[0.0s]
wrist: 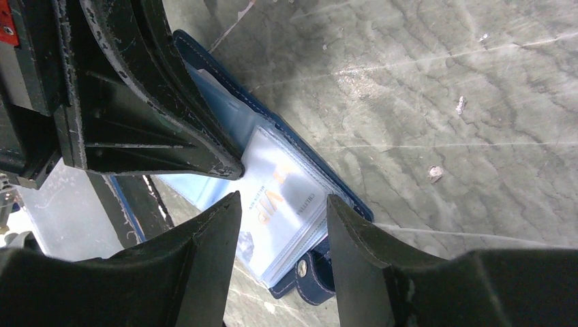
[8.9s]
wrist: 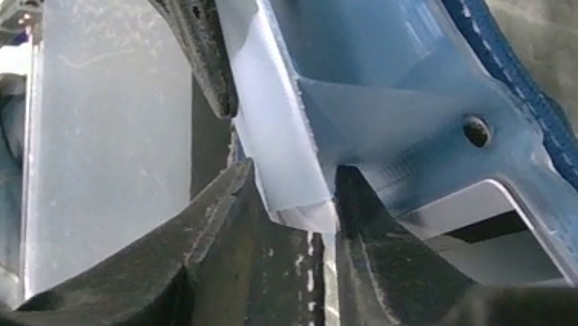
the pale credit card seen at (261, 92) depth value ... 13 centimetres
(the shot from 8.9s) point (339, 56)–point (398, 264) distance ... 5 centimetres
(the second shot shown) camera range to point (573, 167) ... 11 centimetres
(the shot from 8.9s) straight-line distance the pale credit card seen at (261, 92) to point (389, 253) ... 5 centimetres
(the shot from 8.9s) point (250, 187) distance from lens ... 13 centimetres
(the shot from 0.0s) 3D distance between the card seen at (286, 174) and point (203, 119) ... 5 centimetres
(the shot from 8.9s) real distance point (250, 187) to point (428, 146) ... 4 centimetres
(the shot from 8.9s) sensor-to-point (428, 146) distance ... 12 centimetres
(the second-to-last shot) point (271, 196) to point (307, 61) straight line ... 7 centimetres
